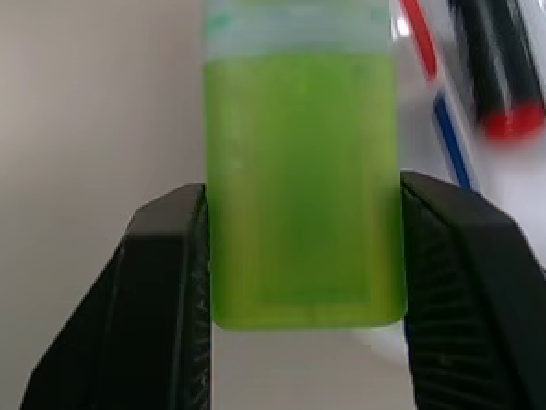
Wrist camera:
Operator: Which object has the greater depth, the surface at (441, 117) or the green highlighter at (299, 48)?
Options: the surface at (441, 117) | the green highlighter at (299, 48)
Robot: the surface at (441, 117)
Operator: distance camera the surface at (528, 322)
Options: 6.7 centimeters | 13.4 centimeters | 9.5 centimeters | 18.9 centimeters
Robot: 6.7 centimeters
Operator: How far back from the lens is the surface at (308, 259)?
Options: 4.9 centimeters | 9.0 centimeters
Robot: 9.0 centimeters
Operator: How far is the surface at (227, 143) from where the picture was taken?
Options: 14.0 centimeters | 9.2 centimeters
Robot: 9.2 centimeters
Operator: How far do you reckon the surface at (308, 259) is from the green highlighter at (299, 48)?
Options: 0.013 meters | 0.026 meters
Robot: 0.026 meters
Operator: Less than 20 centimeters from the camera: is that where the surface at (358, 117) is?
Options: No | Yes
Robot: Yes
